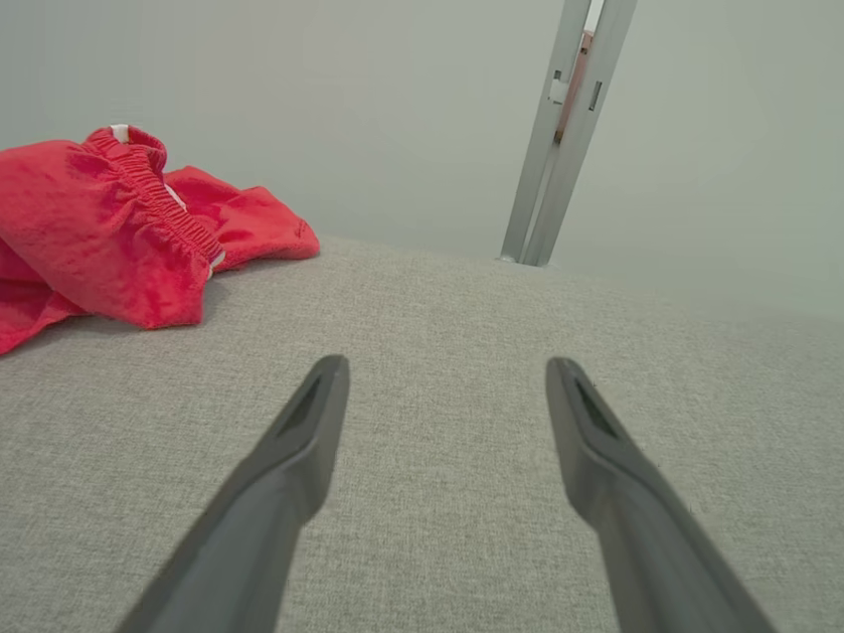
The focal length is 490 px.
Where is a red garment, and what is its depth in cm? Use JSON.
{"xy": [18, 238], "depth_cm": 22.8}
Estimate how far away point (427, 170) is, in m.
0.690
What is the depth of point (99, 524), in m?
0.185
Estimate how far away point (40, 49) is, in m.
0.600
